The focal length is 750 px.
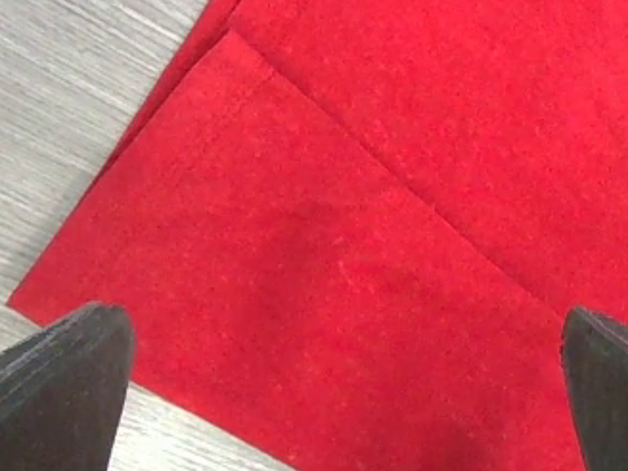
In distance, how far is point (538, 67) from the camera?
14.05 inches

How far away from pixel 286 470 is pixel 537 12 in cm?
24.4

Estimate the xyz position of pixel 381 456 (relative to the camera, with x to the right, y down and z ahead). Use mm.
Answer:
(31, 100, 338)

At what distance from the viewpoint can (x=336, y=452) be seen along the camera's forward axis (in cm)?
33.3

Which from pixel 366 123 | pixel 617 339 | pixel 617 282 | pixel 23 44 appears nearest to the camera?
pixel 617 339

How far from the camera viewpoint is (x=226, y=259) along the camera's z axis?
0.321 meters

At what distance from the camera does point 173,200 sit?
313mm

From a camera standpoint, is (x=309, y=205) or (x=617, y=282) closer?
(x=309, y=205)

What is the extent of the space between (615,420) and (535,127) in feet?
0.842

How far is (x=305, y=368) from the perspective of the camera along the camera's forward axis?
1.082ft

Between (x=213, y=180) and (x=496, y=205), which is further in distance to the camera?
(x=496, y=205)

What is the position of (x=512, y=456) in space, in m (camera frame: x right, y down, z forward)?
(0.095, 0.106, 0.353)

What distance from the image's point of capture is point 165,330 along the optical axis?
315 mm

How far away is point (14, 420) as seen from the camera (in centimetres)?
10.2

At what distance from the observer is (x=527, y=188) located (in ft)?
1.164

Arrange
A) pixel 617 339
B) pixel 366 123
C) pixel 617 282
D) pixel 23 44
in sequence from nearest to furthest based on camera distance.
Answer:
pixel 617 339
pixel 23 44
pixel 366 123
pixel 617 282

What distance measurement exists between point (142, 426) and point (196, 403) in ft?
0.078

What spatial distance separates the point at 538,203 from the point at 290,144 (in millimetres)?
124

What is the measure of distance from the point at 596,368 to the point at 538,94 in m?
0.252

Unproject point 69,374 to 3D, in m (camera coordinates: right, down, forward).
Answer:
(-0.039, 0.022, 0.122)

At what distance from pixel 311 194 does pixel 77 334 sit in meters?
0.207

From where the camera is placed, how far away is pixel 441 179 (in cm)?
34.5

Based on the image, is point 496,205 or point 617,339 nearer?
point 617,339
